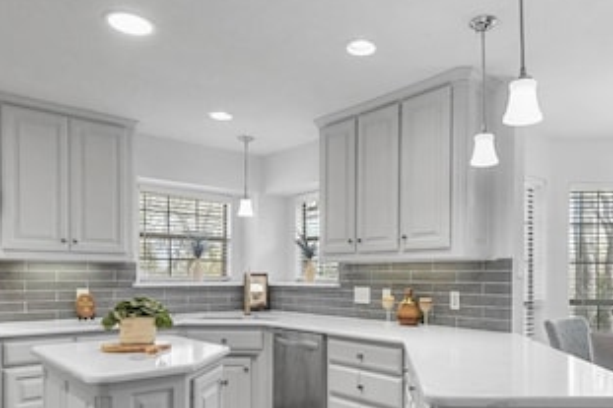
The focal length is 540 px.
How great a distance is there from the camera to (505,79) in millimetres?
3211

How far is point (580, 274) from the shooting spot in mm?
4406

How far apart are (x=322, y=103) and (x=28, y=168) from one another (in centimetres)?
199

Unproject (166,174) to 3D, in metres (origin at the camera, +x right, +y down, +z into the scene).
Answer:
(-1.16, -0.22, 4.83)

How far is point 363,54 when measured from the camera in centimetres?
296

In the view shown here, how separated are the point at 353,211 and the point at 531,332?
1885mm

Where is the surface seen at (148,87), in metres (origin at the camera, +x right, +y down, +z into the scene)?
(-0.95, -0.69, 3.62)

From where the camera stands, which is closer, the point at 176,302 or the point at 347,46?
the point at 347,46

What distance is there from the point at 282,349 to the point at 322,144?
1.54 metres

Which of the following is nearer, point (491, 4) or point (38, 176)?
point (491, 4)

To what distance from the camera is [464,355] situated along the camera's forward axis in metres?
2.18

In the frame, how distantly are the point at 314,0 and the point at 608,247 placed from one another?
344 cm

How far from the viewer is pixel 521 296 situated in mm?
3159

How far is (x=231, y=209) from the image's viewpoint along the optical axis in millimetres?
5283

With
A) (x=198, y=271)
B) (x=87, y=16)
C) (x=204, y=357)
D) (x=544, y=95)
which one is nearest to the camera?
(x=204, y=357)

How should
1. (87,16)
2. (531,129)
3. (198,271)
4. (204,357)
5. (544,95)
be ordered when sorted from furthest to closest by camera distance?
(198,271), (531,129), (544,95), (87,16), (204,357)

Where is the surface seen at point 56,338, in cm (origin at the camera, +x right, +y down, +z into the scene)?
(-155, 86, 349)

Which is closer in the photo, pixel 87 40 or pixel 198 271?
pixel 87 40

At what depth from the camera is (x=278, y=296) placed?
16.6 feet

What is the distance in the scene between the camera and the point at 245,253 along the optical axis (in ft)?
17.2

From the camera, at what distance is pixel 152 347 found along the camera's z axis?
2.29 meters

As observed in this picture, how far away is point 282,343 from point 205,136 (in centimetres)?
193

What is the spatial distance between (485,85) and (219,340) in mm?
2501
